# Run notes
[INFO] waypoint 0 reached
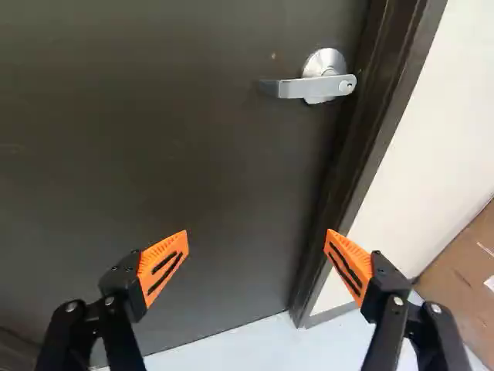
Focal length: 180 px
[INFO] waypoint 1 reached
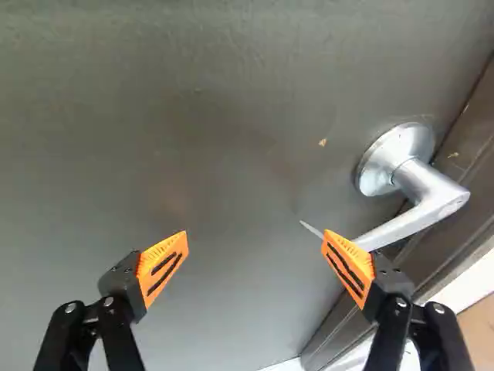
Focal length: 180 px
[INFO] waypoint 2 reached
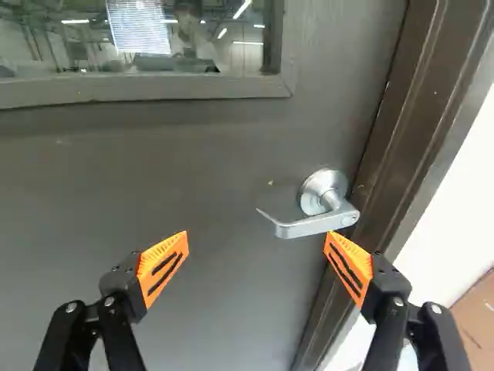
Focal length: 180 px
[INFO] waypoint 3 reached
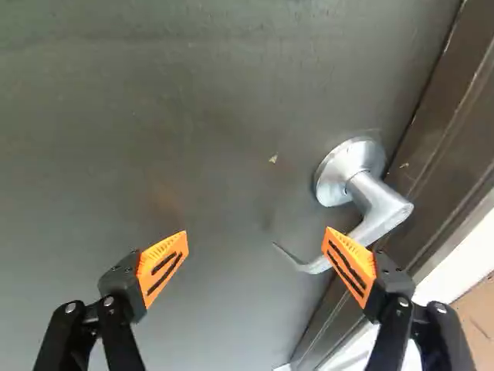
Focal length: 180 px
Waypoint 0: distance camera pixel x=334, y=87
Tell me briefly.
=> 26.2 cm from the camera.
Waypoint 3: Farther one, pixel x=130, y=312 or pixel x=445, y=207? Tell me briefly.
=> Pixel x=445, y=207, it's more distant.
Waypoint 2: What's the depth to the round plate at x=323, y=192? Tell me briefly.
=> Roughly 28.1 cm from the viewpoint.
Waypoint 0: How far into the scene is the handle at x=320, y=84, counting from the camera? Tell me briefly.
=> About 25.5 cm.
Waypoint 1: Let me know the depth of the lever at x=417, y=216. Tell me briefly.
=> 14.1 cm from the camera.
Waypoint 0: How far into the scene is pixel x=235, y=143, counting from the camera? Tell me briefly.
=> 33.9 cm or so.
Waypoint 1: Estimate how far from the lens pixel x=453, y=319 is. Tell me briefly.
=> It's about 9.2 cm away.
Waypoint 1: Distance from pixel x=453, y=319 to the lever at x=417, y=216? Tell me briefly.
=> Looks like 7.2 cm.
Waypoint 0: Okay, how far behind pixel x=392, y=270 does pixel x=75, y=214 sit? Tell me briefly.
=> Around 21.4 cm, I think.
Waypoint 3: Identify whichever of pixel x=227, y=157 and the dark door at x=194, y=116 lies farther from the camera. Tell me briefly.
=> Pixel x=227, y=157 is deeper.
